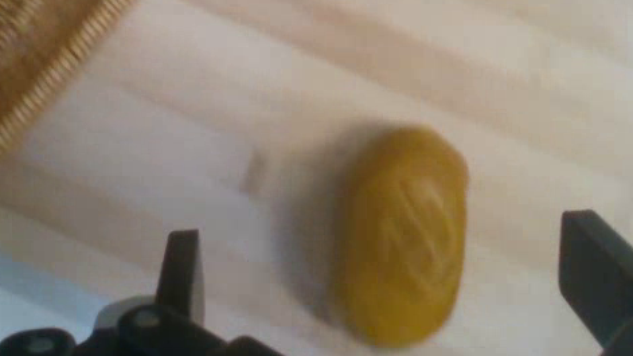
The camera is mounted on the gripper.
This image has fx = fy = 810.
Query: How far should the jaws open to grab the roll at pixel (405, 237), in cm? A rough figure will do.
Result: 5 cm
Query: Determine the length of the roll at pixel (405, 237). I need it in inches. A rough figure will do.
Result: 3 in
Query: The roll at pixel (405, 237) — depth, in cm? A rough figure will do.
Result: 30 cm
